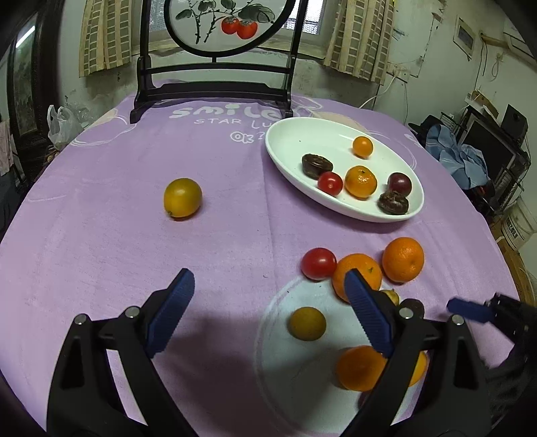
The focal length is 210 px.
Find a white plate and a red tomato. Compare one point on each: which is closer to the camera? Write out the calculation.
White plate: pixel (289, 138), depth ≈ 32.0 cm
Red tomato: pixel (318, 264), depth ≈ 15.7 cm
Depths: 15.7 < 32.0
Closer: red tomato
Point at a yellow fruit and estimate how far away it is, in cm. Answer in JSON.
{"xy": [183, 193], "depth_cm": 18.1}
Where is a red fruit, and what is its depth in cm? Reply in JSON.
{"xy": [399, 182], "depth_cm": 24.4}
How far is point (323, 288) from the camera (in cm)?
16.7
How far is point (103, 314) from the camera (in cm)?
11.3
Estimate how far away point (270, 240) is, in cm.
19.2
